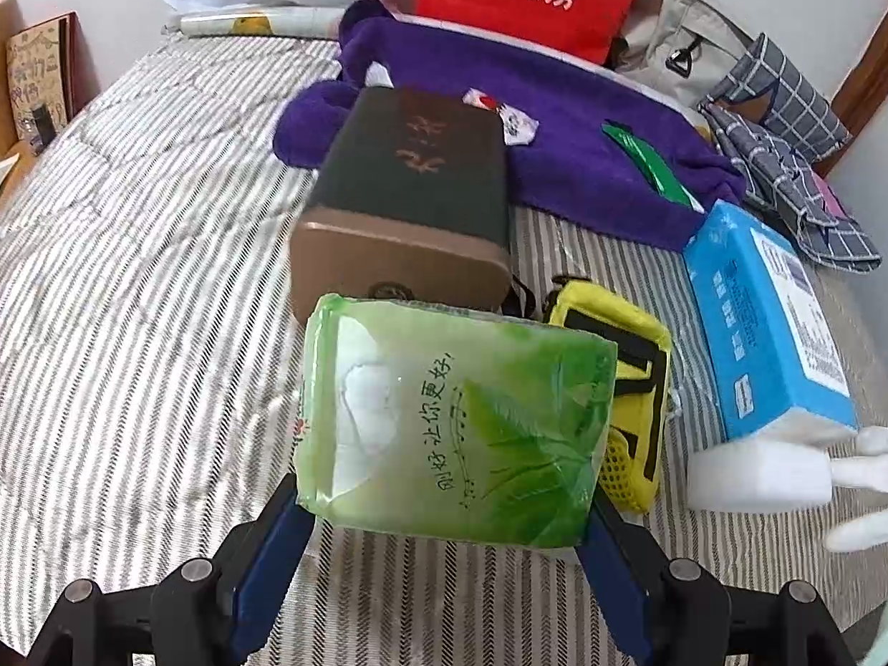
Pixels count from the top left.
In a depth map from this camera where larger values mean farther, would the green tissue pack near [448, 425] have a larger value than the yellow pouch near [580, 305]?

no

Reading the image from its top edge downward, does the yellow pouch near [580, 305] come before the green tissue pack near [448, 425]?

yes

